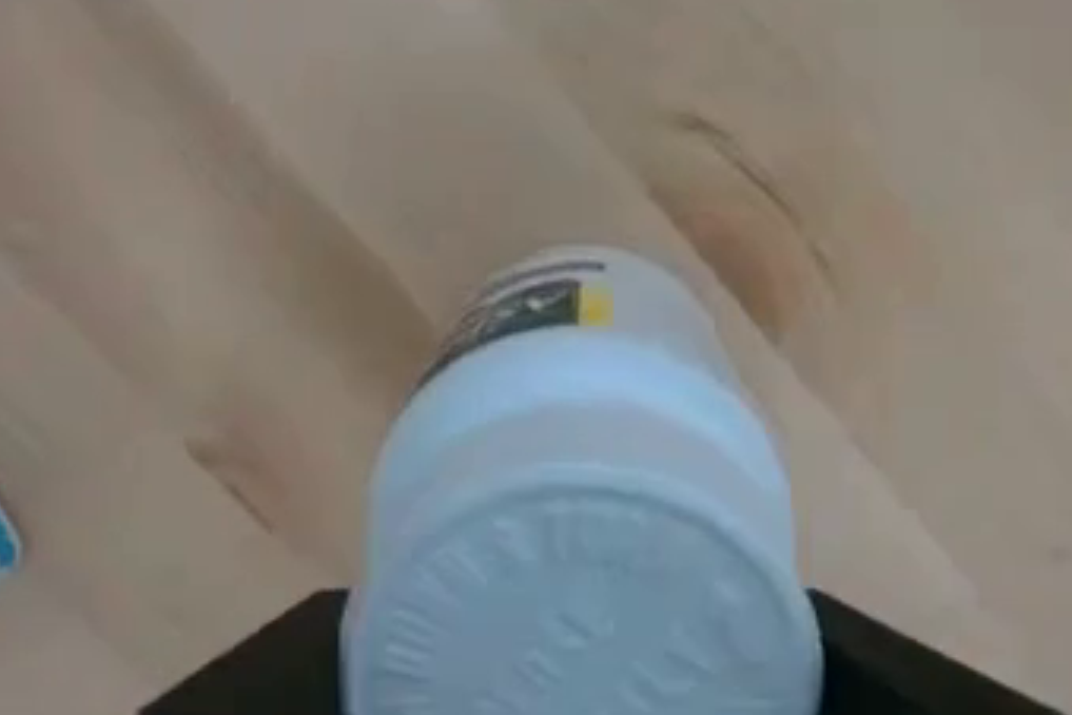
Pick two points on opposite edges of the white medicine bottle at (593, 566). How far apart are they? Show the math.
Real size ≈ 3.6 cm
Endpoints: (365, 566), (795, 566)
Size in the image = 795 - 365 = 430 px
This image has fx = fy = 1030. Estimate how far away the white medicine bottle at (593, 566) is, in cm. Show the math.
Depth = focal length × real size / size in the image = 1030 × 3.6 / 430 = 8.6 cm
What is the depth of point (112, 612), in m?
0.201
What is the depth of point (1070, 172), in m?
0.156
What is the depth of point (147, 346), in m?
0.182
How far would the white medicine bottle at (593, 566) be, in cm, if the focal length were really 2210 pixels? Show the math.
Depth = focal length × real size / size in the image = 2210 × 3.6 / 430 = 18.5 cm
